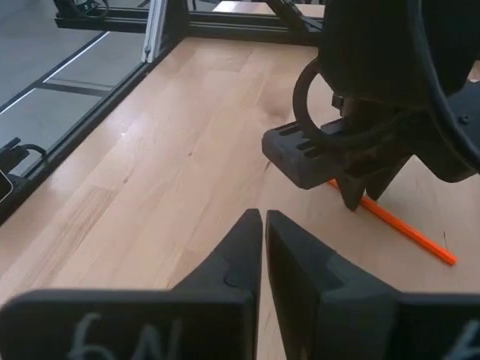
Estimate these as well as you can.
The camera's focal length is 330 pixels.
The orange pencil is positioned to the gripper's right.
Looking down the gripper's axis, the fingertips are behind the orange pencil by 121 millimeters.
